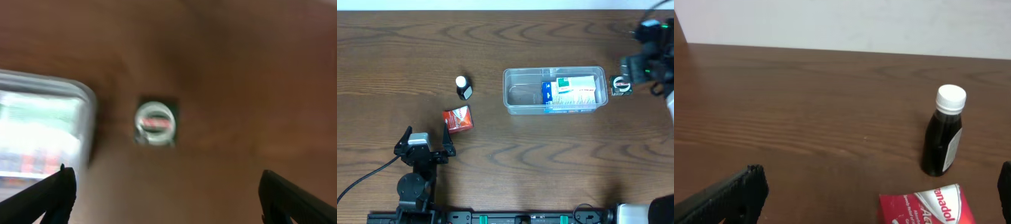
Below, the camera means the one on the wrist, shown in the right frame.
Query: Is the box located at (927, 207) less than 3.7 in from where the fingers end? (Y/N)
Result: N.
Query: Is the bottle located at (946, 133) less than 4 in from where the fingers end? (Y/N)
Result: N.
